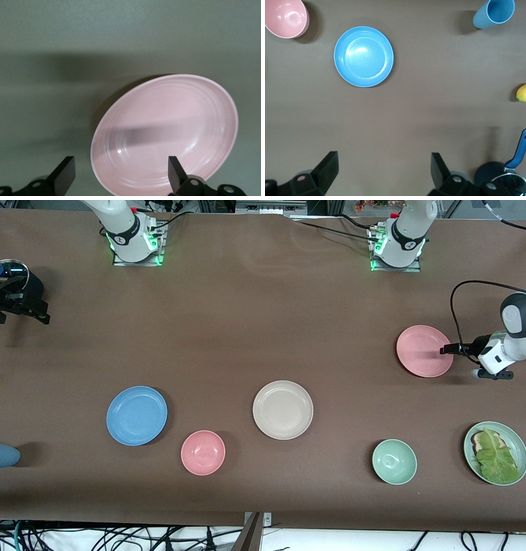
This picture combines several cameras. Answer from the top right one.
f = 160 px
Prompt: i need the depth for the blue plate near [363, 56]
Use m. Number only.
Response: 0.543

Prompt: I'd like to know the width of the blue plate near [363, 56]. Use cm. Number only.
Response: 20.0

